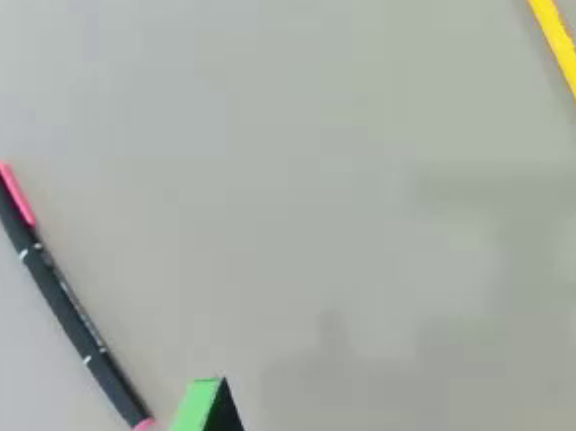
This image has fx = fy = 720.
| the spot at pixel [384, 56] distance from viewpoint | 26 centimetres |
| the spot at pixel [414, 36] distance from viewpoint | 26 centimetres |
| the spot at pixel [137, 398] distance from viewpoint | 28 centimetres |
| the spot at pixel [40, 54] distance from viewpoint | 31 centimetres |
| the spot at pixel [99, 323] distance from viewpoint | 30 centimetres |
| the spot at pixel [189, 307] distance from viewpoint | 28 centimetres |
